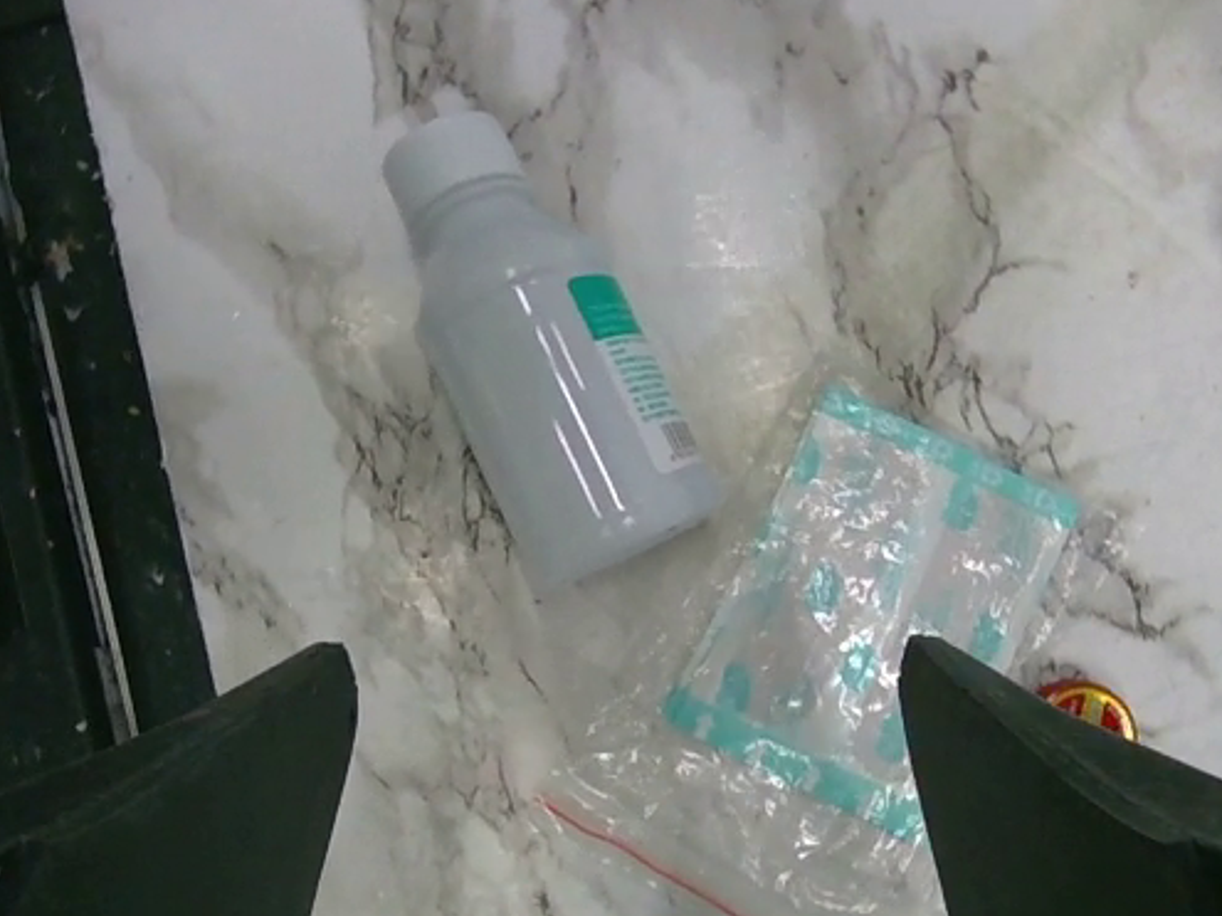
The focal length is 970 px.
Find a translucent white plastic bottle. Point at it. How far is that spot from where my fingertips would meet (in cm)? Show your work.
Where the fingertips would meet: at (623, 661), depth ≈ 14.9 cm
Translucent white plastic bottle: at (576, 430), depth ≈ 19.3 cm
Forward = object depth - fingertip depth = 19.3 - 14.9 = 4.4 cm
Right of the fingertips ≈ -1.1 cm
Down from the fingertips ≈ -4.0 cm
Straight-line distance = sqrt(forward^2 + right^2 + down^2) = sqrt(4.4^2 + (-1.1)^2 + (-4.0)^2) = 6.0 cm
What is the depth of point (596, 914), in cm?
23.1
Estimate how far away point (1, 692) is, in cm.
23.8
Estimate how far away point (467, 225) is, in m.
0.198
